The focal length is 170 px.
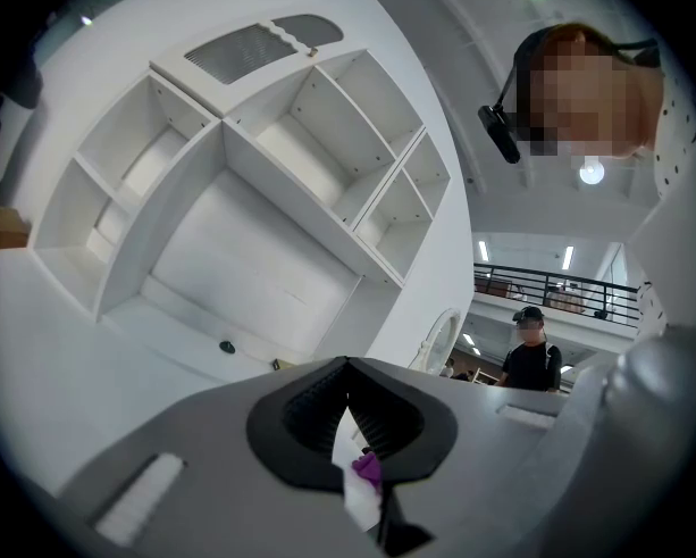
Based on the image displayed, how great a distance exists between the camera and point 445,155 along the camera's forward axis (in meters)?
1.079

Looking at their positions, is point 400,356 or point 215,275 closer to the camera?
point 215,275

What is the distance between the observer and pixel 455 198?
123.3 cm

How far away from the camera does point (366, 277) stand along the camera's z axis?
735mm

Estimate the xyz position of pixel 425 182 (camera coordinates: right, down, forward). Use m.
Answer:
(0.410, -0.510, 0.788)

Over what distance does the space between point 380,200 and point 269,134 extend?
1.672 ft

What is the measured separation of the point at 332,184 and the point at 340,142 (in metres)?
0.162

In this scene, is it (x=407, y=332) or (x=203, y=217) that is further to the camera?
(x=407, y=332)

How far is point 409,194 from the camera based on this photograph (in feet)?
1.915

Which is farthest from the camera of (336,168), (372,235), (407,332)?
(407,332)

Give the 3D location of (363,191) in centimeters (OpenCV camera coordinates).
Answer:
(5.1, -27.9, 50.7)

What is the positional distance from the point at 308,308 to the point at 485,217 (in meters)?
5.515

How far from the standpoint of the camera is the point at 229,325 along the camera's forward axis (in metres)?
0.498

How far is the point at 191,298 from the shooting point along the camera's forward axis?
0.429 m

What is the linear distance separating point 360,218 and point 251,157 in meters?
0.310

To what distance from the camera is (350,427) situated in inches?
38.69

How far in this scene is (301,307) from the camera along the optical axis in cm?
65.4

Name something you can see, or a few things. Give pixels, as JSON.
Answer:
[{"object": "purple cloth", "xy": [366, 468]}]
